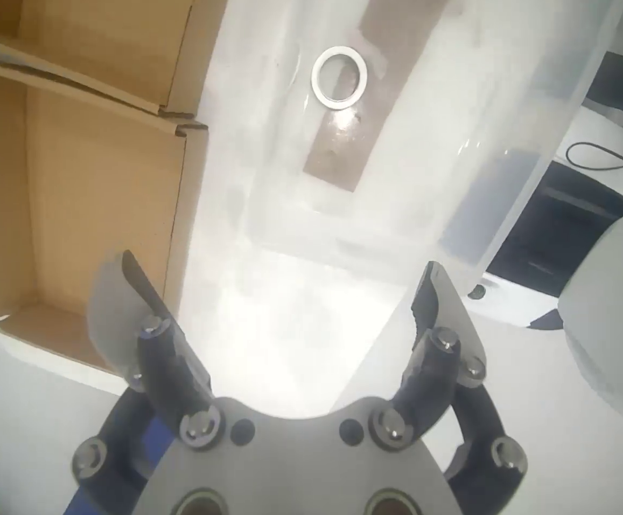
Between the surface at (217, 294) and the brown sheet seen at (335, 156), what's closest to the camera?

the brown sheet seen at (335, 156)

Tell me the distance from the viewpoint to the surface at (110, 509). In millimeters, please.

55 mm

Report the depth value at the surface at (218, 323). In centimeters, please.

36.1 cm

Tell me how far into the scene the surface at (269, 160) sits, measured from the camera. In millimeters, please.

269 mm

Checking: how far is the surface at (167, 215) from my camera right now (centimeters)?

29.2 cm

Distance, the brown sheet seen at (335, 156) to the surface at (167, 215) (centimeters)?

20.4 cm

